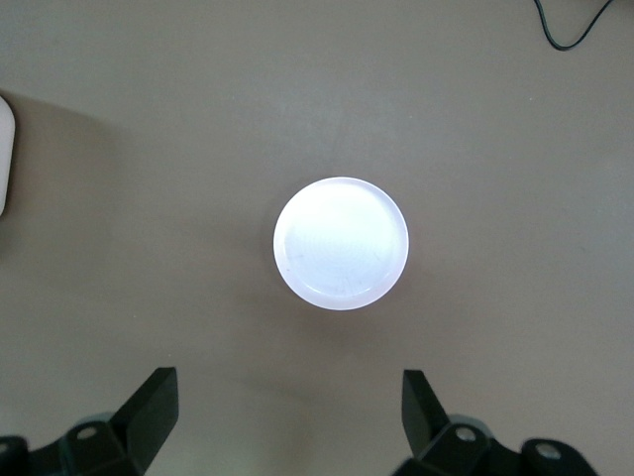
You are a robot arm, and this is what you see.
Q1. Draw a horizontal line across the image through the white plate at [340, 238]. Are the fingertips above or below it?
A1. The fingertips appear below the white plate at [340, 238] in the image.

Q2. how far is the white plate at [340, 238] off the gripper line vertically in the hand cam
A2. Go 1.8 centimeters up.

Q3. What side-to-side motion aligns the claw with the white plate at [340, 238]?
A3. Around 4.4 centimeters right.

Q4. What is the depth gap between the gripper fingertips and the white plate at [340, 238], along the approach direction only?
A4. Approximately 37.9 centimeters.

